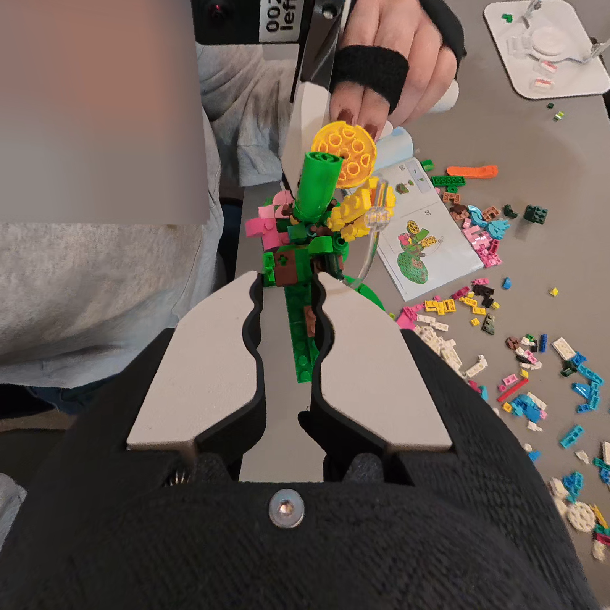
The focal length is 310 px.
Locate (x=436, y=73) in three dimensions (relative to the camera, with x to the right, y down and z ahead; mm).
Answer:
(79, -140, 185)

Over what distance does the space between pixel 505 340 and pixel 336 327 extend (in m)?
0.403

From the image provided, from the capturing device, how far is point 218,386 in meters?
0.075

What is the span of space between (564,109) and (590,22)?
8.85 inches

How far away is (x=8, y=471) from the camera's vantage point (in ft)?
1.146

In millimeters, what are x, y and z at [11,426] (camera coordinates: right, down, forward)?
(-972, 403, 981)

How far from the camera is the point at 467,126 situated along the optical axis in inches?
19.55

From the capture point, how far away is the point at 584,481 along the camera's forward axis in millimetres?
376

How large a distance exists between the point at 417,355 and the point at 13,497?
0.306 m

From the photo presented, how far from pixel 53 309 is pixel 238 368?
0.740ft

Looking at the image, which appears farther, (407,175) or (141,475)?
(407,175)

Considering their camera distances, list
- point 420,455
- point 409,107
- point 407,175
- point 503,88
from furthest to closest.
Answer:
point 503,88 > point 407,175 > point 409,107 > point 420,455

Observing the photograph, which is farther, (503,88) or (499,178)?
(503,88)

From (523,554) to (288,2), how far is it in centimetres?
28.6

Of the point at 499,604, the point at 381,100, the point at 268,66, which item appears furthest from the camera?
the point at 268,66

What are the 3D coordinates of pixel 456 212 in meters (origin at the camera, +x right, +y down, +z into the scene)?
(0.216, -0.133, 0.449)

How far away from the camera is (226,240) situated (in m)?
0.555

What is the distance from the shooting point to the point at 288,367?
1.261 feet

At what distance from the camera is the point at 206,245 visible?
378 millimetres

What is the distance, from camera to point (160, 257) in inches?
11.20

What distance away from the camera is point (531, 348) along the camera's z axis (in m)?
0.409

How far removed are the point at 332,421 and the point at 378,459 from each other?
13mm

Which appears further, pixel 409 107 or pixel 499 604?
pixel 409 107
